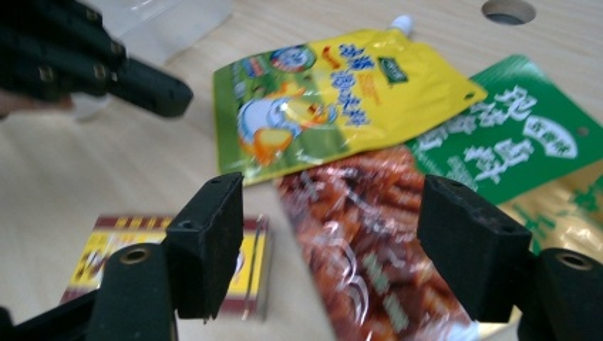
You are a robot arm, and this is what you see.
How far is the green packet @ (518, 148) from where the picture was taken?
0.219 m
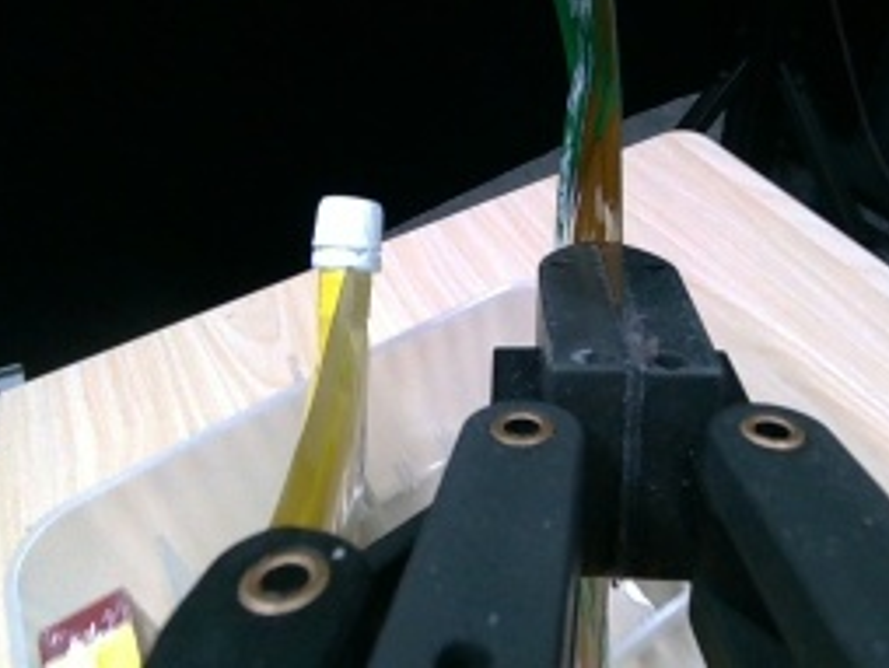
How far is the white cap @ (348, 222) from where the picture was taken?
0.223 m
